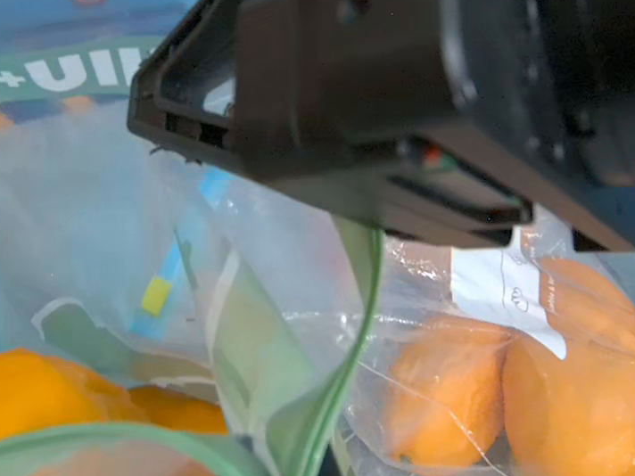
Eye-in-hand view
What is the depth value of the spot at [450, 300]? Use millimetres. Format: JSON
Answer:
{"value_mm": 327}
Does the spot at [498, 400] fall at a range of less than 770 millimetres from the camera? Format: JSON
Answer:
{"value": true}
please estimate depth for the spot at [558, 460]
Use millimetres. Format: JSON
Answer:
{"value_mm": 328}
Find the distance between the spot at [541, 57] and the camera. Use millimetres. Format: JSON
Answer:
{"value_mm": 71}
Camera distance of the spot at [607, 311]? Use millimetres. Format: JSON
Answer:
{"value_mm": 362}
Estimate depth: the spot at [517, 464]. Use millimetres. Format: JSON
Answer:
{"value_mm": 349}
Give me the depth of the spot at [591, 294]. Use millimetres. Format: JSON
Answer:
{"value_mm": 367}
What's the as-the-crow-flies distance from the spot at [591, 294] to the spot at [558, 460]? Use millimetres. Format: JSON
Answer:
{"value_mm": 91}
